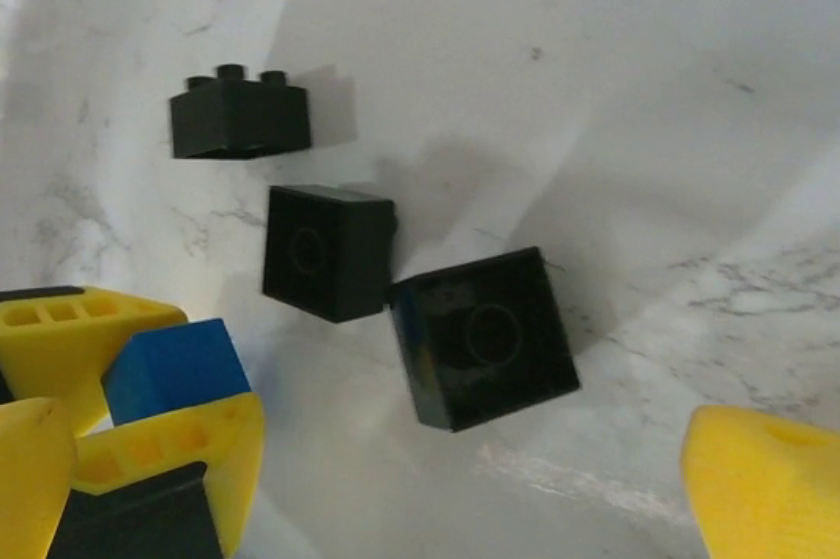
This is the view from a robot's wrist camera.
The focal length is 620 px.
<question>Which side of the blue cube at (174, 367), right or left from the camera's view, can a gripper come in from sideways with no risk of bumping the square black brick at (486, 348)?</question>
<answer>left</answer>
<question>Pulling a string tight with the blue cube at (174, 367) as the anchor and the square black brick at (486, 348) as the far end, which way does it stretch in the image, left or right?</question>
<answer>right</answer>
